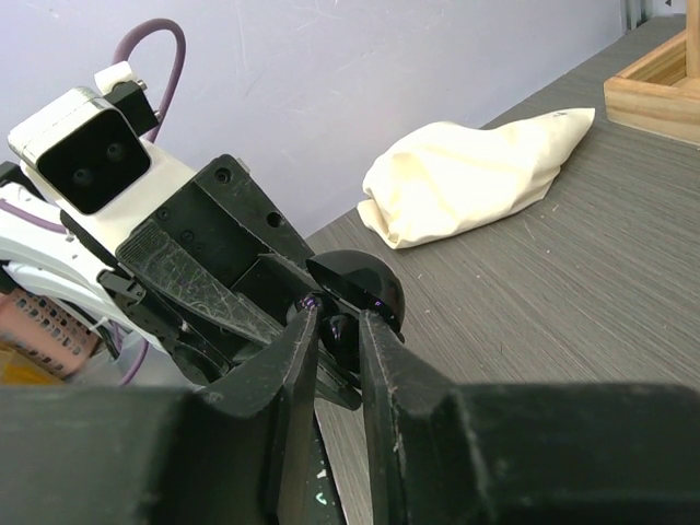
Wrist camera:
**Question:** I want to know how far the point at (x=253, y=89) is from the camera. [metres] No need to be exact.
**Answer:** 0.61 metres

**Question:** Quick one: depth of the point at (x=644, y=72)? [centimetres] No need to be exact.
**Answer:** 49 centimetres

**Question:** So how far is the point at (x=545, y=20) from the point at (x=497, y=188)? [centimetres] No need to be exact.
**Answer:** 38 centimetres

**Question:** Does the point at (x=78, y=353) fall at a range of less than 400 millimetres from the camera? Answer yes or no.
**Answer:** no

